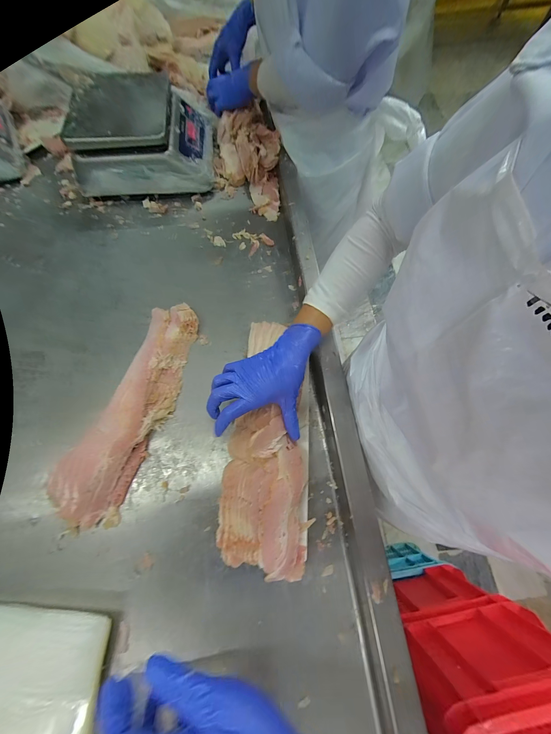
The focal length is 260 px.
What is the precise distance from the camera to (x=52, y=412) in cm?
40.7

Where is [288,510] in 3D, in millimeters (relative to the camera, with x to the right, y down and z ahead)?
(16, 177, 318)

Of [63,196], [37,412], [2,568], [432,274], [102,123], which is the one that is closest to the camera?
[432,274]

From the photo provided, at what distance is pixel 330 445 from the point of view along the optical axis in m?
0.388

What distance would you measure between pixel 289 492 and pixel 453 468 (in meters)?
0.205

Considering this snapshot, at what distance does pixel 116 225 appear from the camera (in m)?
0.535

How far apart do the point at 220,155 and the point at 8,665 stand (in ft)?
2.881

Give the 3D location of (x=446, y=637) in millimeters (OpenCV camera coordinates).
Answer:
(358, 568, 542)

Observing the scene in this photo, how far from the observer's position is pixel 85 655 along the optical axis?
282 mm

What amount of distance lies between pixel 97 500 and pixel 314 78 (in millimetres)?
742

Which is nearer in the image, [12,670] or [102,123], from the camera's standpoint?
[12,670]

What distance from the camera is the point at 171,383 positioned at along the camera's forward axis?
0.423 metres

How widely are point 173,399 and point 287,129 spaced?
0.587 m

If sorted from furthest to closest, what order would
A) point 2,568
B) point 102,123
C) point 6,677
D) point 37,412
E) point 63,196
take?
point 63,196 → point 102,123 → point 37,412 → point 2,568 → point 6,677

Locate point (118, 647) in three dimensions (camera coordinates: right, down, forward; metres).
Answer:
(-0.185, 0.331, 0.305)

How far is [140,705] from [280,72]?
0.771 meters

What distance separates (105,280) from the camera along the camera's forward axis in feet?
1.624

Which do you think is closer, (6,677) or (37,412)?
(6,677)

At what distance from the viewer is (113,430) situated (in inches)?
14.26

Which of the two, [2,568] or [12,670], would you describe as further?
[2,568]

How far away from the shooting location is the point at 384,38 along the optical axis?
0.378m

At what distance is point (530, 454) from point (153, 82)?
0.807 metres

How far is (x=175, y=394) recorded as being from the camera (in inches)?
16.21
